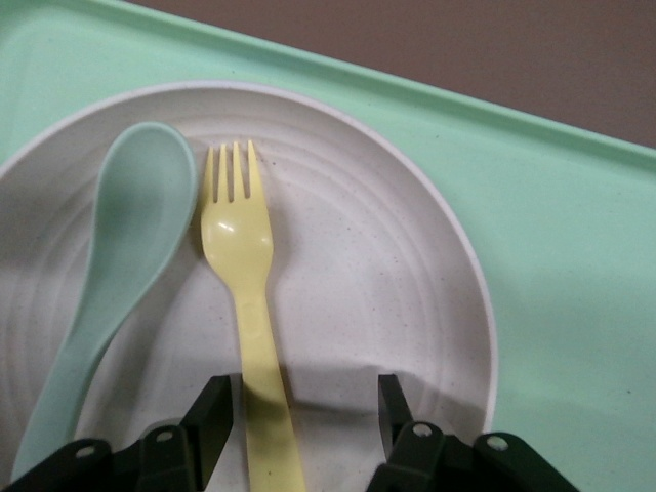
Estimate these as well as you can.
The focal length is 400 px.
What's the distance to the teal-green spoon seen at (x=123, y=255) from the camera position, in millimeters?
About 140 millimeters
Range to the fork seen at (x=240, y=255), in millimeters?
About 144 millimeters
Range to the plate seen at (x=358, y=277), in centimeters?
About 15.7 centimeters
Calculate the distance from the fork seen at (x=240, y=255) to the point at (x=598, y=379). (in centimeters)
About 15.6 centimeters
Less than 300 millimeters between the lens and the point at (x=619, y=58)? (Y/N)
Y
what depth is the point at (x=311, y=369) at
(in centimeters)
About 15.7 centimeters
